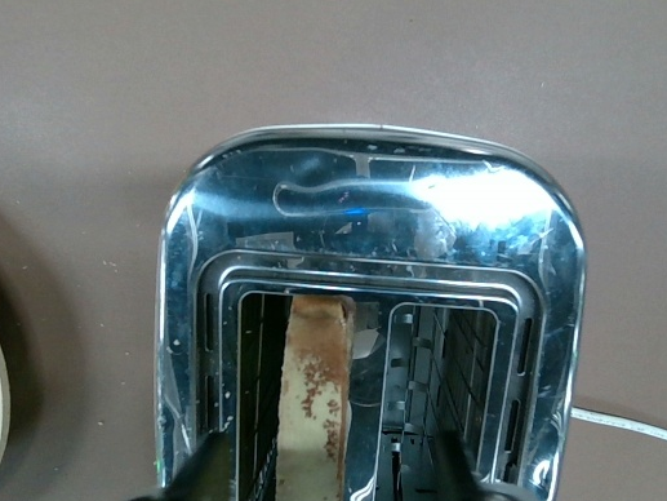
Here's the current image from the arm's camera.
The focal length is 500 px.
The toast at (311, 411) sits 3 centimetres from the gripper's fingertips.
